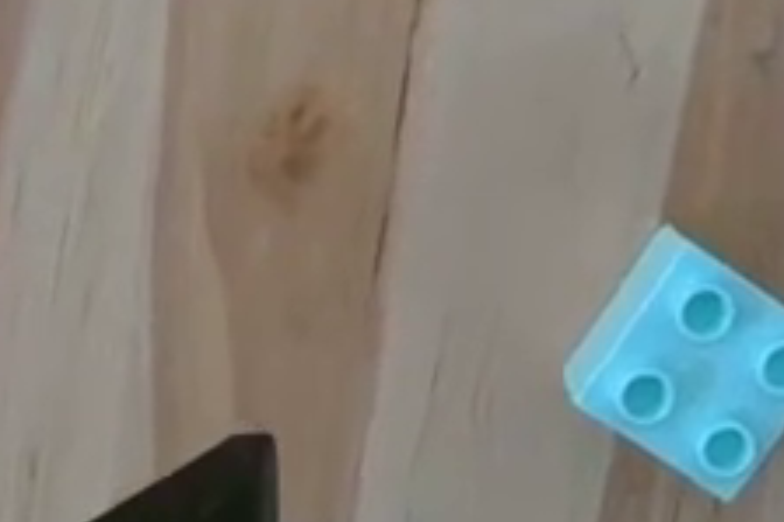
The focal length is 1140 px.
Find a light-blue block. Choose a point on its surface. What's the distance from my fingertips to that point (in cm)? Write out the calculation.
Where the fingertips would meet: pixel (566, 475), depth ≈ 11.0 cm
Light-blue block: pixel (701, 359), depth ≈ 17.9 cm
Ahead = object depth − fingertip depth = 17.9 − 11.0 = 6.9 cm
Right of the fingertips ≈ 2.8 cm
Down from the fingertips ≈ -0.6 cm
Total distance = √(ahead² + right² + down²) = √(6.9² + 2.8² + (-0.6)²) = 7.5 cm
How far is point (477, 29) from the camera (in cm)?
18.9
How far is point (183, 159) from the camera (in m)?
0.192
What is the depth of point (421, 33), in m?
0.189
